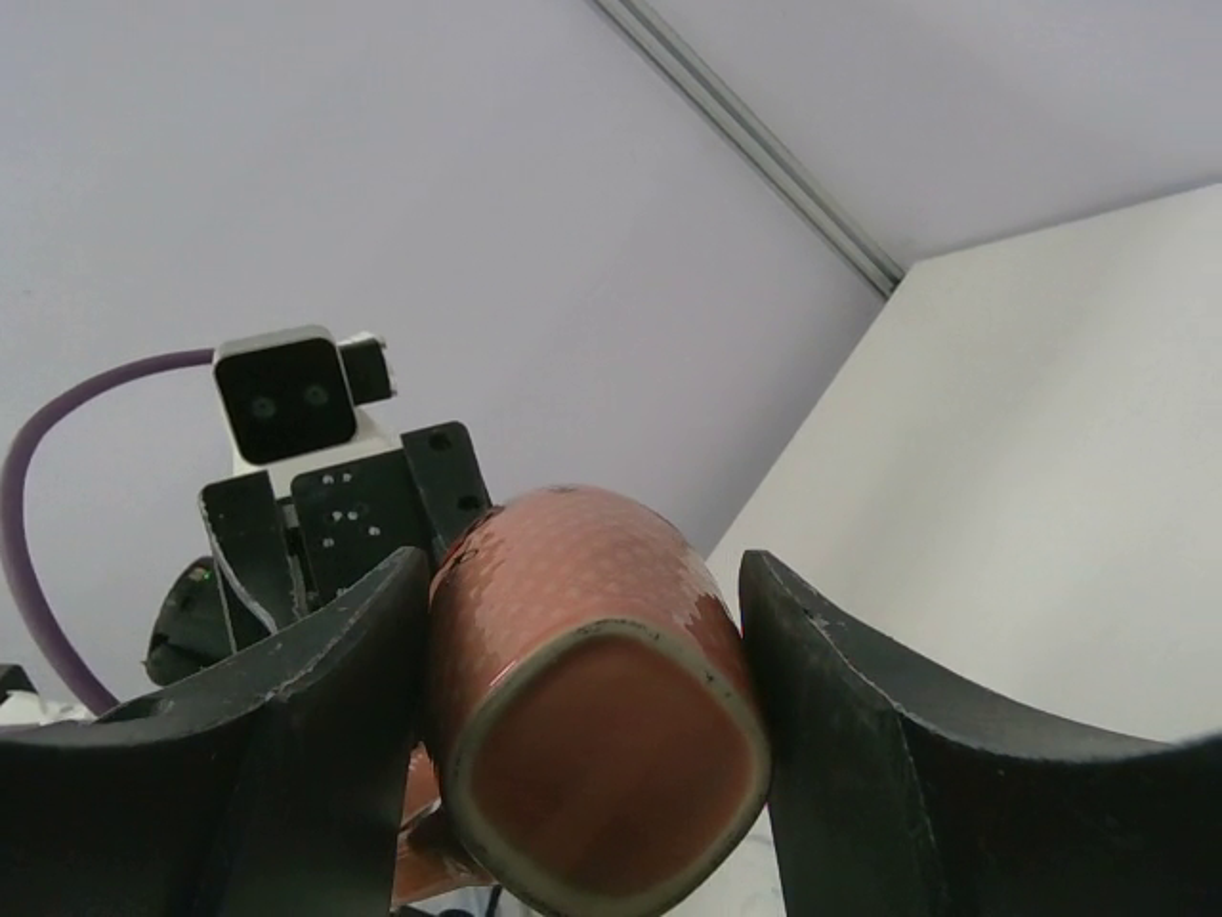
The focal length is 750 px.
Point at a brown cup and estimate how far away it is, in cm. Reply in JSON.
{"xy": [596, 744], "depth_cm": 10.5}
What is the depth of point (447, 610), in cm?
13.0
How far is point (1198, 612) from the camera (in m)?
0.354
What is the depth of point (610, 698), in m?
0.105
